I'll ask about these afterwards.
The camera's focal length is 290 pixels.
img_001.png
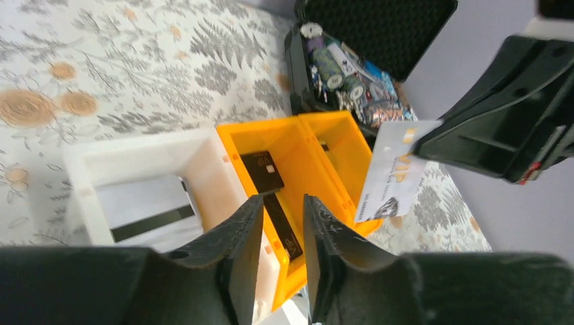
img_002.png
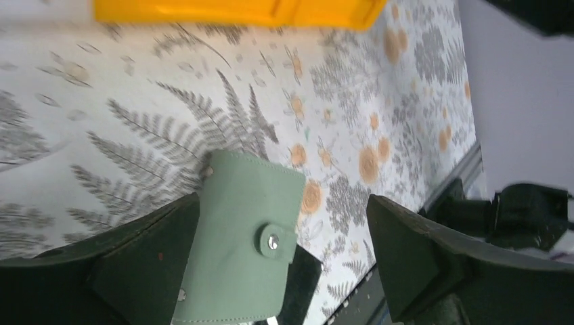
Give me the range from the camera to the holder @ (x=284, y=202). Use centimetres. 21.5
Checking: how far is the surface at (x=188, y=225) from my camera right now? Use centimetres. 13.1
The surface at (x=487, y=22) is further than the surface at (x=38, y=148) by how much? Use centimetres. 48.0
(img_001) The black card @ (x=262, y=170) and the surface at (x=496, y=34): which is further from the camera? surface at (x=496, y=34)
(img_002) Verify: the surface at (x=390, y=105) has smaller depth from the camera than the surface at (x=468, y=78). yes
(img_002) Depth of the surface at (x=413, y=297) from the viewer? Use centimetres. 9.6
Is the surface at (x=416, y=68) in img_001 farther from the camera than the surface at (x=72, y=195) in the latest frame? yes
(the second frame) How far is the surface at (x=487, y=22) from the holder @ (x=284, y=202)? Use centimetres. 66.8
